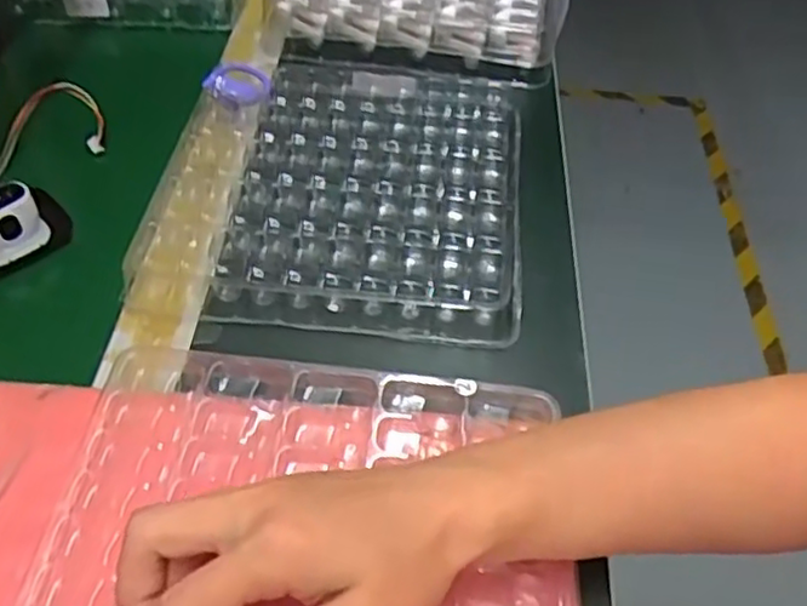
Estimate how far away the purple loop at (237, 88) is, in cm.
62.3
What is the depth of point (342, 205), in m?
0.57
